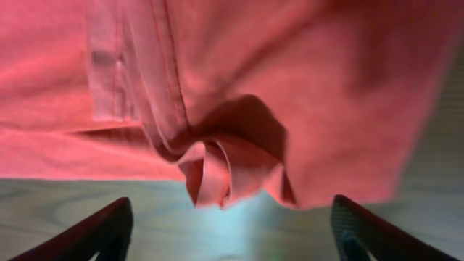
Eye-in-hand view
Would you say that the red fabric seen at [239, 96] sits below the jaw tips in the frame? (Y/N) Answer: N
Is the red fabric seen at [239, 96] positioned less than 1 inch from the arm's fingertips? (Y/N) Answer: N
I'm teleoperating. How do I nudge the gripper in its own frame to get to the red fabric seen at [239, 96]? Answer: right 6 mm, up 29 mm, forward 71 mm
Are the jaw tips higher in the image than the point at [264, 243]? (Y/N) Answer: Y
